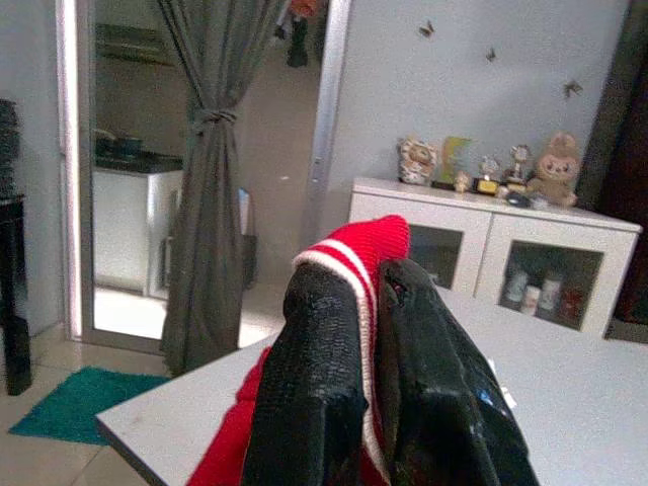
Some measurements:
Input: How far into the scene is the point at <200, 118>, counting from the camera? Answer in a sentence.
Output: In this image, the depth of the point at <200, 118> is roughly 137.5cm.
Input: Farther one, the point at <192, 22> or the point at <330, 286>? Answer in a sentence.
Output: Of the point at <192, 22> and the point at <330, 286>, the more remote from the camera is the point at <192, 22>.
Input: Which of the point at <536, 224> and the point at <286, 315> is at the greater distance from the camera? Answer in a sentence.
Output: Ranking the point at <536, 224> and the point at <286, 315> by depth, the farther comes out as the point at <536, 224>.
Input: distance camera the point at <181, 36>
Tell me briefly.
Output: The depth at the point at <181, 36> is 133.7cm.
Input: Check: the point at <270, 385> nearer than 4cm to camera?
Output: No.
Input: What distance separates the point at <330, 286> from the point at <192, 22>? Tell me briefly.
Output: The point at <330, 286> and the point at <192, 22> are 153.6cm apart.
